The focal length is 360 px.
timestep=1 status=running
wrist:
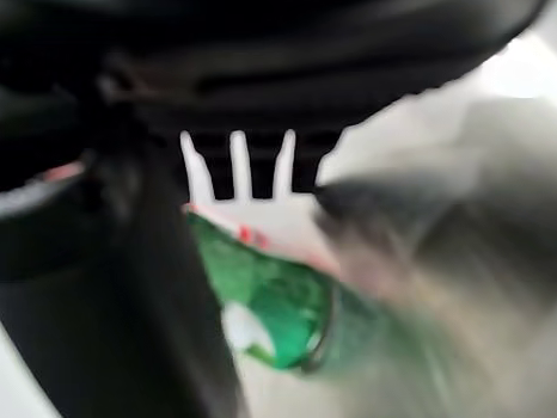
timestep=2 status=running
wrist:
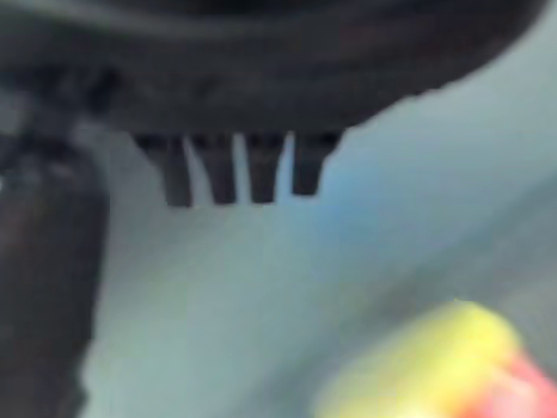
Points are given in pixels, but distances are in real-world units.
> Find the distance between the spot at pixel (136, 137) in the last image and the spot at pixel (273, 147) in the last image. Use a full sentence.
The 3D distance between the spot at pixel (136, 137) in the last image and the spot at pixel (273, 147) in the last image comes to 3.5 cm.
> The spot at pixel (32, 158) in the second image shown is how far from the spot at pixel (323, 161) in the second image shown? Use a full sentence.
The spot at pixel (323, 161) in the second image shown and the spot at pixel (32, 158) in the second image shown are 7.5 cm apart.
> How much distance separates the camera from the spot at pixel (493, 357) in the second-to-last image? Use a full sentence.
The spot at pixel (493, 357) in the second-to-last image appears at a camera distance of 10.2 cm.
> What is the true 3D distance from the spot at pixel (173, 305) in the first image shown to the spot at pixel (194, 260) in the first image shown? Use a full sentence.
The estimated distance from the spot at pixel (194, 260) in the first image shown to the spot at pixel (173, 305) in the first image shown is 1.0 cm.
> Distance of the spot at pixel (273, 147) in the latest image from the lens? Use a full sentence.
The spot at pixel (273, 147) in the latest image is at a depth of 9.7 cm.
